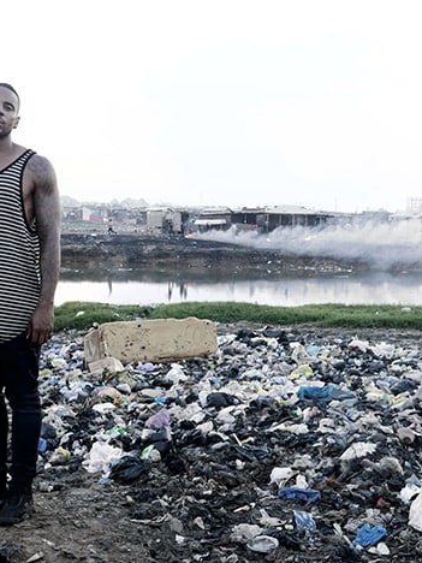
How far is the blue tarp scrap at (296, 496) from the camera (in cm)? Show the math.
Edge pixels: (278, 491), (320, 498)
Actual size ≈ 21.8 cm
Size in pixels = √((320 - 278)² + (498 - 491)²) = 43 px
Focal length ≈ 660 px
Depth = focal length · actual size / size in pixels = 660 · 21.8 / 43 = 334.6 cm
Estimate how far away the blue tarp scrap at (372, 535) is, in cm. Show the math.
Edge pixels: (355, 535), (386, 535)
Actual size ≈ 13.8 cm
Size in pixels = 386 - 355 = 31 px
Depth = focal length · actual size / size in pixels = 660 · 13.8 / 31 = 293.8 cm
